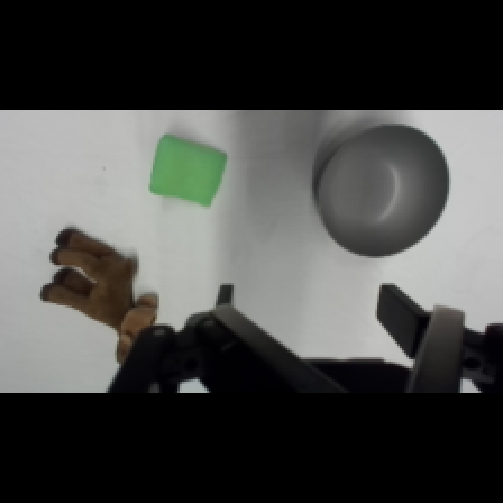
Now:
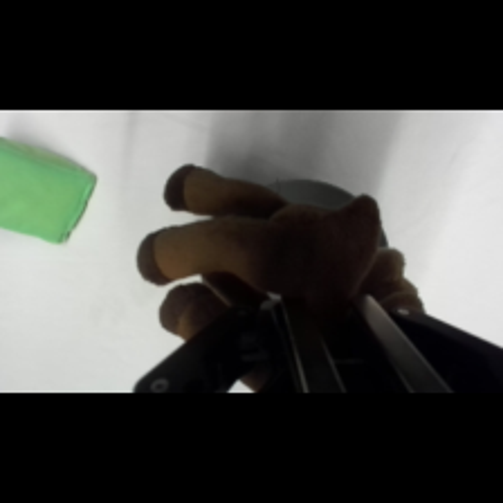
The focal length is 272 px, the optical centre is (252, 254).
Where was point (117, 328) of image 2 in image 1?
[247, 263]
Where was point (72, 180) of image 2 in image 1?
[216, 160]
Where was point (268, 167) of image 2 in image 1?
[342, 126]
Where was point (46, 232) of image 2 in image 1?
[202, 198]
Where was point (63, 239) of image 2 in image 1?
[210, 202]
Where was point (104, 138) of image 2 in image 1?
[229, 127]
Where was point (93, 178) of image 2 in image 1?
[225, 156]
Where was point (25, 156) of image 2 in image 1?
[193, 147]
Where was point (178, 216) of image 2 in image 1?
[283, 174]
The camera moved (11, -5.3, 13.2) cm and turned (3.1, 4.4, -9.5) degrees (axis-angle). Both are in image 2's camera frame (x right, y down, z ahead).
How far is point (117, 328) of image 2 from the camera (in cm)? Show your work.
Match in image 1: (247, 263)
Lens distortion: small
Without the rotation = (247, 263) rotated by (-3.1, -4.4, 9.5) degrees = (223, 275)
Parallax in x = 223 − 117 = 106 px
Pixels from centre = 223 − 252 = -29 px
Depth = (focal length × move right − pixels from centre × move ahead) / parallax = (272 × 11 − (-29) × 13.2) / 106 = (2992 − (-382.8)) / 106 = 3374.8 / 106 = 31.8 cm
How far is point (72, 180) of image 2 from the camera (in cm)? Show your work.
Match in image 1: (216, 160)
Lens distortion: small
Without the rotation = (216, 160) rotated by (-3.1, -4.4, 9.5) degrees = (210, 169)
Parallax in x = 210 − 72 = 138 px
Pixels from centre = 210 − 252 = -42 px
Depth = (focal length × move right − pixels from centre × move ahead) / parallax = (272 × 11 − (-42) × 13.2) / 138 = (2992 − (-554.4)) / 138 = 3546.4 / 138 = 25.7 cm
